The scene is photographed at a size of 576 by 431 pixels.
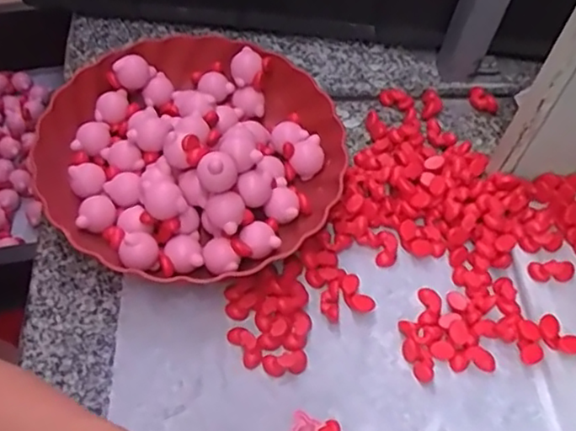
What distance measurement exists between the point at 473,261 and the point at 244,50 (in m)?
0.26

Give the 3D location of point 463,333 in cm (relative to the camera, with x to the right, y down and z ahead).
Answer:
(12.5, 8.5, 46.1)

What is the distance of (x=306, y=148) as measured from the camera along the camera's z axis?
1.695ft

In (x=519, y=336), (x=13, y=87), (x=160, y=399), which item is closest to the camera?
(x=160, y=399)

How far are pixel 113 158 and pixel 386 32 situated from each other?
0.30 metres

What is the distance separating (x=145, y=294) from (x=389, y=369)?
0.618ft

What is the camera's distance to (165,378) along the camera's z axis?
432 millimetres

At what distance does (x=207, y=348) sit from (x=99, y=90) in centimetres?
24.5

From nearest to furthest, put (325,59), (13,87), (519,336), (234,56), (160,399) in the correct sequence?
(160,399), (519,336), (234,56), (325,59), (13,87)

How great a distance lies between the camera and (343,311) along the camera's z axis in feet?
1.55

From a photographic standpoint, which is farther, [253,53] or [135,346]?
[253,53]

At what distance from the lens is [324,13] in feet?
2.07

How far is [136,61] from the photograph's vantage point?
0.54 m

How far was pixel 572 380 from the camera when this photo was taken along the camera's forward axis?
45.9 centimetres

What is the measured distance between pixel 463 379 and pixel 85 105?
0.38 meters

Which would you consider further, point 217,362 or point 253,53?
point 253,53

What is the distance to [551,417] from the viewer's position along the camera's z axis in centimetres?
44.6

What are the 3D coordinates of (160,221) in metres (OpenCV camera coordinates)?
(-0.096, 0.005, 0.462)

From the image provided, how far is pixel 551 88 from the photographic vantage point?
1.464 feet

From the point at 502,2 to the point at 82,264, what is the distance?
0.41 m

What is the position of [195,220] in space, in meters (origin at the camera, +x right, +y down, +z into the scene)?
(-0.072, 0.004, 0.480)

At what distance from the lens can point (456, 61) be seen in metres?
0.59
